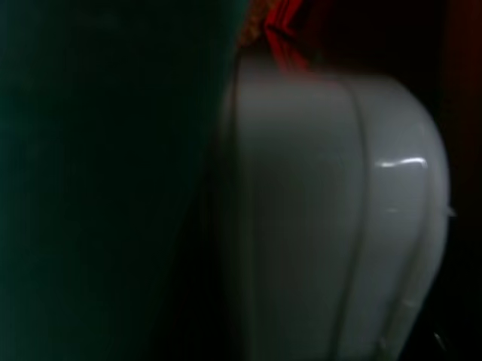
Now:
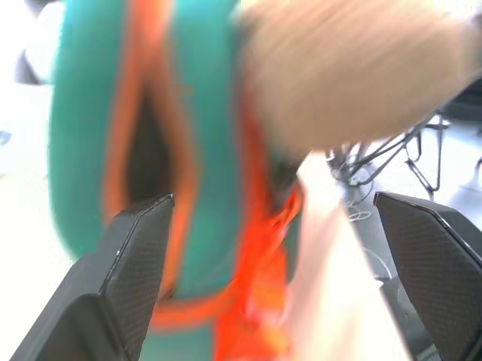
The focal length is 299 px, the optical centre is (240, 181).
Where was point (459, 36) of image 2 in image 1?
out of view
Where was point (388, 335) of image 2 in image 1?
out of view
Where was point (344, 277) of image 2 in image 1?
out of view
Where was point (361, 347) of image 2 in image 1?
out of view
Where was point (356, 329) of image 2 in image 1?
out of view
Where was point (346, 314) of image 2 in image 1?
out of view
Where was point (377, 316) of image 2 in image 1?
out of view
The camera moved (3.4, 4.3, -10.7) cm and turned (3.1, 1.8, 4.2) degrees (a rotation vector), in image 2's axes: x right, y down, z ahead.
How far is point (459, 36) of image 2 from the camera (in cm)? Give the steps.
In image 1: out of view, so can't triangulate
Depth ≈ 7.0 cm
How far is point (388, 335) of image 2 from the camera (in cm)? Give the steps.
In image 1: out of view, so can't triangulate
Depth ≈ 26.8 cm
